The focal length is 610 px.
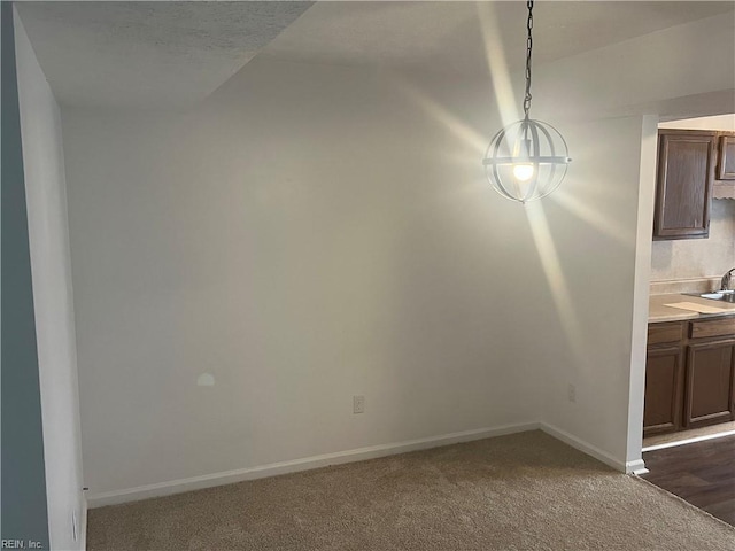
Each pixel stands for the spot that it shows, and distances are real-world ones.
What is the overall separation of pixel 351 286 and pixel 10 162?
2497 mm

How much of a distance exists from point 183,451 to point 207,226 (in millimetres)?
1318

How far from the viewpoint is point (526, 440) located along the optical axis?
4.27 meters

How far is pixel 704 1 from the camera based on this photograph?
8.25ft

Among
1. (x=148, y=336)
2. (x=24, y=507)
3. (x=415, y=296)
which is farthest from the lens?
(x=415, y=296)

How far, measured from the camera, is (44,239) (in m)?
1.90

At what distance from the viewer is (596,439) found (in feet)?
13.0

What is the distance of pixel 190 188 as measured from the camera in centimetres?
336

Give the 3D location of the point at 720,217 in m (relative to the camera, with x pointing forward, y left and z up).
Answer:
(5.07, -2.95, 0.48)

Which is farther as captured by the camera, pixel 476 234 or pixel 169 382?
pixel 476 234

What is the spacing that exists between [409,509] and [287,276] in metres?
1.49

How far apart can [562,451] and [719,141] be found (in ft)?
8.17

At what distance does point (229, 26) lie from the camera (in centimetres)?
165

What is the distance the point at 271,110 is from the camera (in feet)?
11.4

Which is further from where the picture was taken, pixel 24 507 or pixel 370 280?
pixel 370 280

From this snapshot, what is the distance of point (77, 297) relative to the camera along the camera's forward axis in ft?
10.5

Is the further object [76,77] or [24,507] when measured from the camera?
[76,77]

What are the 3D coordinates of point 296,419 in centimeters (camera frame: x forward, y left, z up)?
(378, 44, -90)

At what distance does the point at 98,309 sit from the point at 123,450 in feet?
2.68

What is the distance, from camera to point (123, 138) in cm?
320

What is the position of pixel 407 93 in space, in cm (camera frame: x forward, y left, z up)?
(379, -25, 114)

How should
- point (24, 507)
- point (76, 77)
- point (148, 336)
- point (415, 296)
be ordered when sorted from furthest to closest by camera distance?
point (415, 296)
point (148, 336)
point (76, 77)
point (24, 507)

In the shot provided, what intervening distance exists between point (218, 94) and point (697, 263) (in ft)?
13.2
